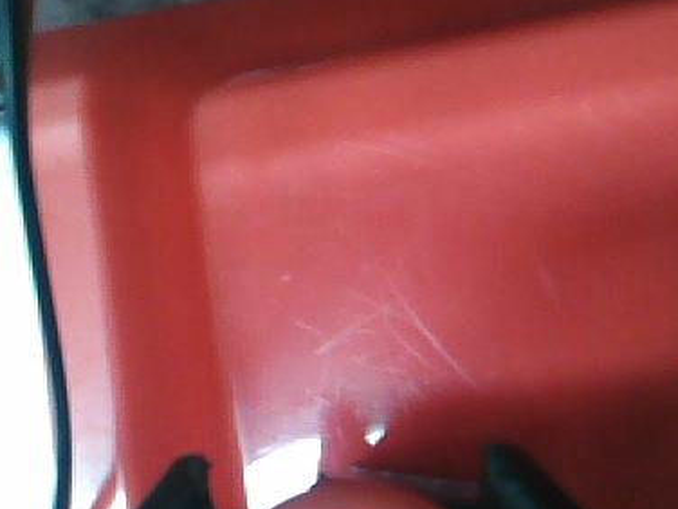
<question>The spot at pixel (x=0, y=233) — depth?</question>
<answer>About 19.4cm.</answer>
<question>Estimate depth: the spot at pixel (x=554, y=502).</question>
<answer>About 9.6cm.</answer>
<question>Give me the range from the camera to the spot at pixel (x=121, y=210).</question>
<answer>About 16.6cm.</answer>
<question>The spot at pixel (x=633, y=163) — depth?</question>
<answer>About 17.5cm.</answer>
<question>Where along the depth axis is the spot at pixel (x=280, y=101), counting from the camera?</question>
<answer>About 18.5cm.</answer>
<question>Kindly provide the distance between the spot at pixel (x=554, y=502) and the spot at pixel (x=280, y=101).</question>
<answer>About 11.3cm.</answer>
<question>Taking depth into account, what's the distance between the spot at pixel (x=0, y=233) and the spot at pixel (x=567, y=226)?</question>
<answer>About 12.0cm.</answer>
